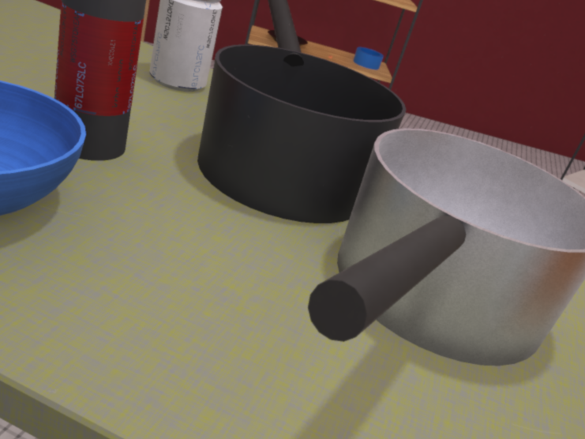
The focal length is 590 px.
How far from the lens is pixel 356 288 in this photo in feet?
0.65

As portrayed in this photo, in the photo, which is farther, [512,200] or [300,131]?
[512,200]

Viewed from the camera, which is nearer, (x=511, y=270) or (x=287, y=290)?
(x=511, y=270)

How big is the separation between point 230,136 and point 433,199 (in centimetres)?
18.2

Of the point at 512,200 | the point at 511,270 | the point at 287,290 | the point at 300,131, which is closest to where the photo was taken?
the point at 511,270

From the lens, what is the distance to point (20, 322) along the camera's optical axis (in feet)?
1.04

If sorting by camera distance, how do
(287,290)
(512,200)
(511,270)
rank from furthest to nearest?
(512,200) > (287,290) > (511,270)

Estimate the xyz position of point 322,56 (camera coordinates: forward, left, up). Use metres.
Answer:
(2.131, -0.108, 0.585)

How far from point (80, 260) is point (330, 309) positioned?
0.22 m

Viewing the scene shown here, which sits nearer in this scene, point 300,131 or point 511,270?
point 511,270

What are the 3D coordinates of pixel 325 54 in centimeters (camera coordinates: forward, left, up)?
(217.5, -12.2, 60.6)

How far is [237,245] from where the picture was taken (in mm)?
435

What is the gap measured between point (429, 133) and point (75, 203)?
0.28 meters

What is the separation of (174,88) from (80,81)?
227mm

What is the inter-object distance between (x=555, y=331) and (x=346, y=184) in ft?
0.64

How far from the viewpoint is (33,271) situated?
0.35 m

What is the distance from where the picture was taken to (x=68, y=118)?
0.43 metres

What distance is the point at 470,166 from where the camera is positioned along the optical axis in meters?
0.49

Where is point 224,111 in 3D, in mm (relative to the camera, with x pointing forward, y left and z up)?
(474, 54, 86)

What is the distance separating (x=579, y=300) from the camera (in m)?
0.50

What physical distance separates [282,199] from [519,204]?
0.640 feet

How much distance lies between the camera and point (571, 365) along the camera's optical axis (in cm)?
41.7

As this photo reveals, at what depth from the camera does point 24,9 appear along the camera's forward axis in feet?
2.57
